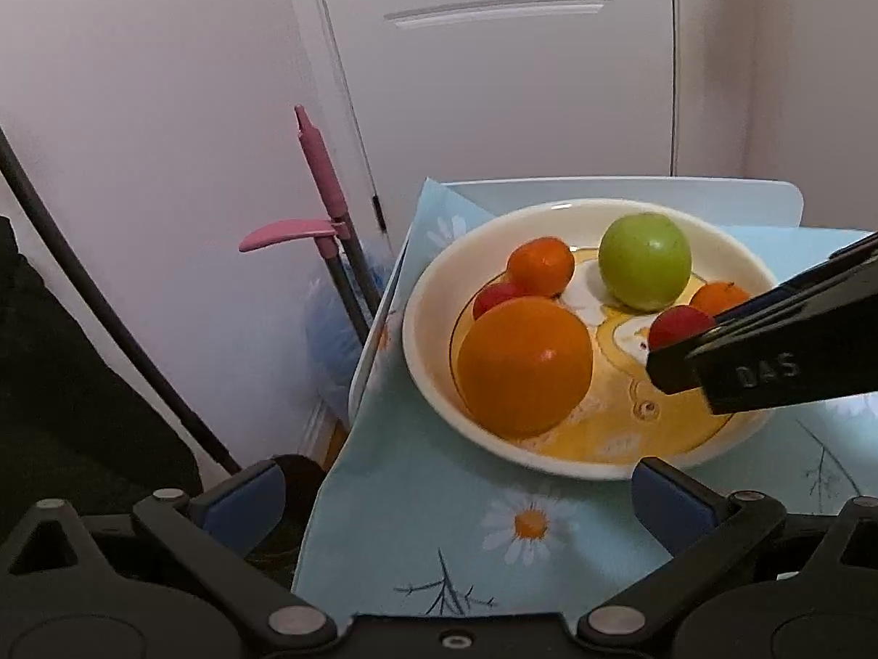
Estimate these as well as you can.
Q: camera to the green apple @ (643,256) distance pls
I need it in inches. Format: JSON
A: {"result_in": 10.6}
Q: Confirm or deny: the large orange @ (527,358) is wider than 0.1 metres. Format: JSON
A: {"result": false}
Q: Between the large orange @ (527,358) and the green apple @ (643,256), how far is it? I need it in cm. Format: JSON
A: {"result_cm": 9.9}
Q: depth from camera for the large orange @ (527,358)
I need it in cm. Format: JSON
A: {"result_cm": 22.2}
